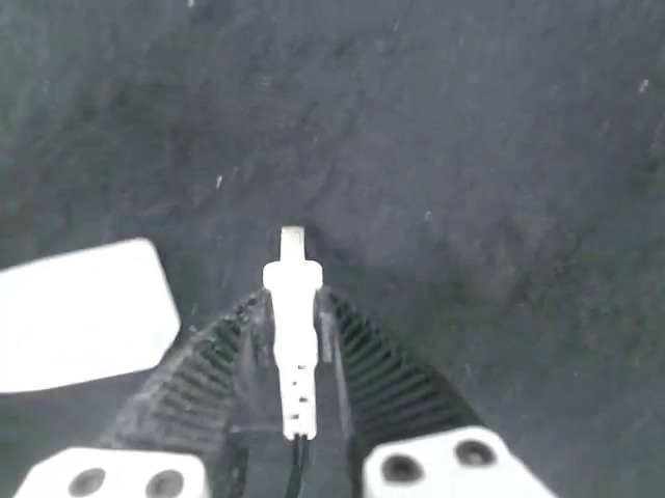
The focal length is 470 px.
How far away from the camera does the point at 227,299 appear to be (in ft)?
0.44

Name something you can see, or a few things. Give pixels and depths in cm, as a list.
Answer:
- white outlet socket [84, 312]: 13.3 cm
- white two-prong plug [293, 312]: 12.1 cm

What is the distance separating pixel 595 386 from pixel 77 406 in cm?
16.0

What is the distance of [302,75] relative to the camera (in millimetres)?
120

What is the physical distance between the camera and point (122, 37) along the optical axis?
11.6cm

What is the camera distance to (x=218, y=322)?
11.0 centimetres

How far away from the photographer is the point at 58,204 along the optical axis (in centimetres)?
12.6

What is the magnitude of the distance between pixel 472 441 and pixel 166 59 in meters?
0.11

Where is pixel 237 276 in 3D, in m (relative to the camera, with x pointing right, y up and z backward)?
(-0.025, -0.010, -0.134)

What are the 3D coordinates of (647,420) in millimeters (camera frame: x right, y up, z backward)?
(106, -59, -155)

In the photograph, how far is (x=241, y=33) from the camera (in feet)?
0.38

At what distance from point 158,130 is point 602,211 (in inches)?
4.88

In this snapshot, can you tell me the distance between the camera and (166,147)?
0.12 meters

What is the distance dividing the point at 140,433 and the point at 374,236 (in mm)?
77

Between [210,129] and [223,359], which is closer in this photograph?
[223,359]

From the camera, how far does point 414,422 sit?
8.4 cm

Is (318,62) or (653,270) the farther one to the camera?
(653,270)
